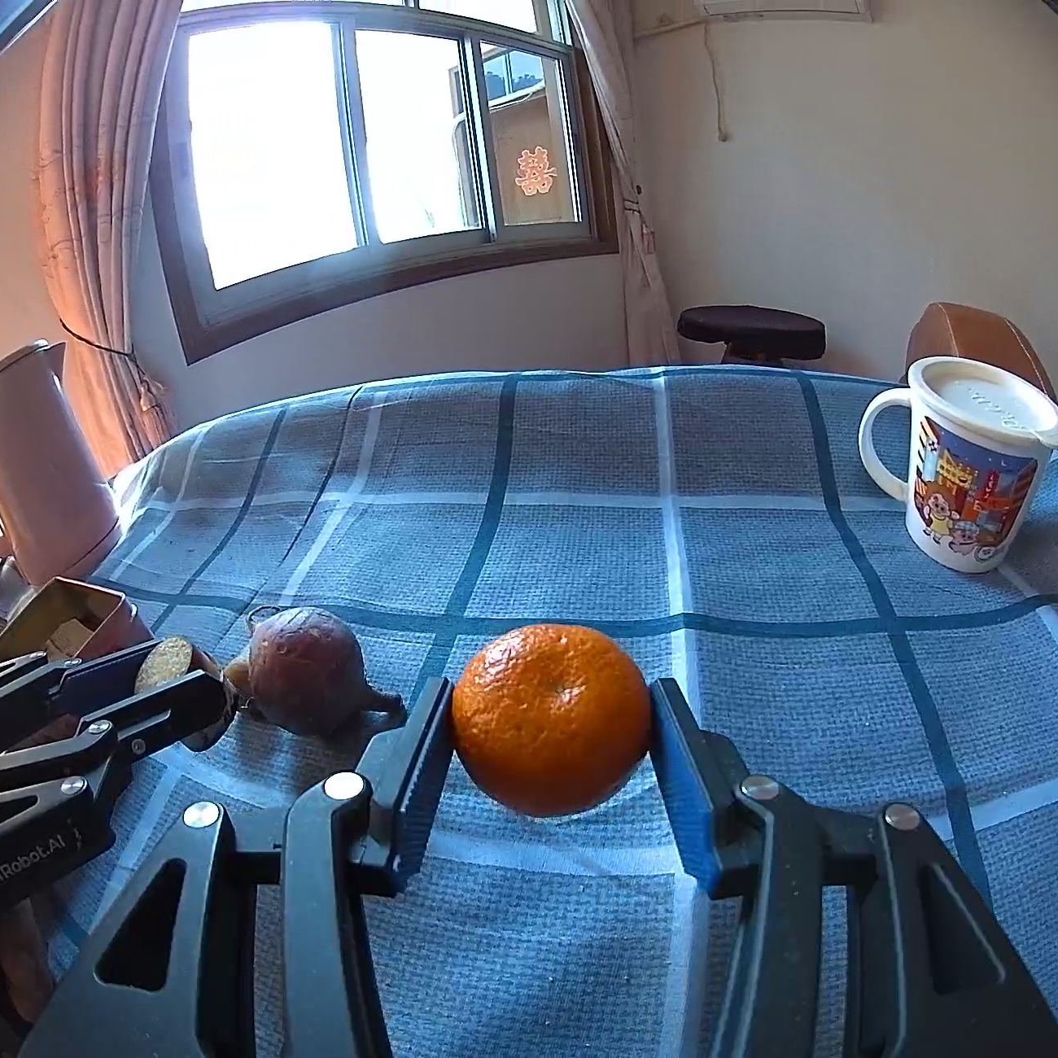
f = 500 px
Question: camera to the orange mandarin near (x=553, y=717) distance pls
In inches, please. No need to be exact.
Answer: 4 inches

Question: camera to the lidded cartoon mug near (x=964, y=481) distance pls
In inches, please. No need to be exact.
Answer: 7 inches

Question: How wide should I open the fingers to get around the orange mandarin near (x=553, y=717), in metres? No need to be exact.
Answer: 0.04 metres

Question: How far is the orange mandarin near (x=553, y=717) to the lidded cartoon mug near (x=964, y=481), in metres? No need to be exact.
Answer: 0.23 metres

